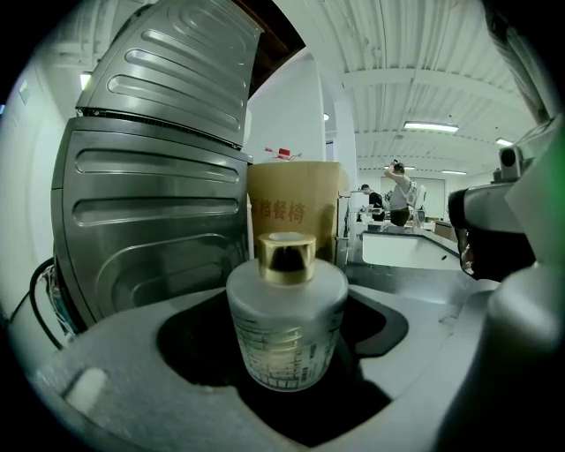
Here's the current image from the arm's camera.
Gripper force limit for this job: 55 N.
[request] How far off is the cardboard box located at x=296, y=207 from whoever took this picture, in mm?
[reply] It's roughly 494mm from the lens.
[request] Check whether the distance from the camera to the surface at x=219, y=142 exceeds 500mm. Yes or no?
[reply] no
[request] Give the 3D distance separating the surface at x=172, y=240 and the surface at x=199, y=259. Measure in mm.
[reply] The distance is about 75mm.
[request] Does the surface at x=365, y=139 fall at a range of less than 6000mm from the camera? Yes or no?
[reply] yes
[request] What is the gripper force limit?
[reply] The gripper force limit is 55 N.
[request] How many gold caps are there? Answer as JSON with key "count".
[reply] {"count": 1}
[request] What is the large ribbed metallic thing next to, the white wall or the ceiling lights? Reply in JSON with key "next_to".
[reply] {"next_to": "white wall"}
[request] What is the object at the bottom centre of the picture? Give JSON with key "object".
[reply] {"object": "bottle"}
